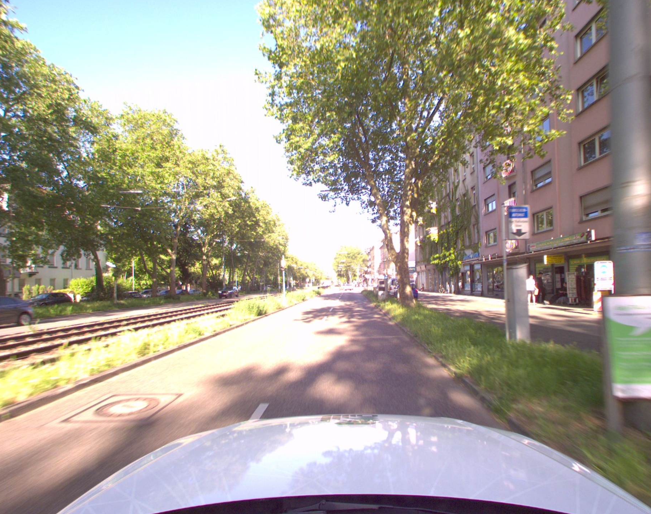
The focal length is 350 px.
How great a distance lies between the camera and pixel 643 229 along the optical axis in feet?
9.54

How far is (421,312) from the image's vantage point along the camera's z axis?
45.0 ft

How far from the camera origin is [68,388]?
5239 millimetres

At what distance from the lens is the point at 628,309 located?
290cm

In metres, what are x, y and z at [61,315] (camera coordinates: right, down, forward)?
(-17.64, 3.94, 24.24)

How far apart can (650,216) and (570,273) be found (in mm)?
18560

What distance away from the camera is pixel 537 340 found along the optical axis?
5.54 metres

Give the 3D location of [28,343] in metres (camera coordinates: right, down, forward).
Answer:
(-9.87, 2.89, 12.06)

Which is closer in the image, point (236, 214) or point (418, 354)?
point (418, 354)

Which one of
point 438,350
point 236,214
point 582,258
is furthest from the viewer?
point 236,214

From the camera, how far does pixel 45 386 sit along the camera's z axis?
5076 millimetres

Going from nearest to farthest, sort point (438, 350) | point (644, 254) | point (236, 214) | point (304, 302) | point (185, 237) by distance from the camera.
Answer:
point (644, 254) → point (438, 350) → point (304, 302) → point (236, 214) → point (185, 237)

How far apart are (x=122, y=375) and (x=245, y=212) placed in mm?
41637

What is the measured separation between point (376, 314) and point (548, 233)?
12.5m

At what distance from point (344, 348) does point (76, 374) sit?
5.11m

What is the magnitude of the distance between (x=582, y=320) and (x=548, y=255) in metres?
10.4

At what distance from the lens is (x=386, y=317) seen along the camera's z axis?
15.4 m

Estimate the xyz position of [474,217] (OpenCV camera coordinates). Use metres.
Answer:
(14.49, -3.72, 33.47)

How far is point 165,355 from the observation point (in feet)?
24.9

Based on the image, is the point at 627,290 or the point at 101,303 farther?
the point at 101,303

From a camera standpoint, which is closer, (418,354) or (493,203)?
(418,354)

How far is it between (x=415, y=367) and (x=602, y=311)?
12.2ft

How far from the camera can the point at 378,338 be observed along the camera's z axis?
947 centimetres
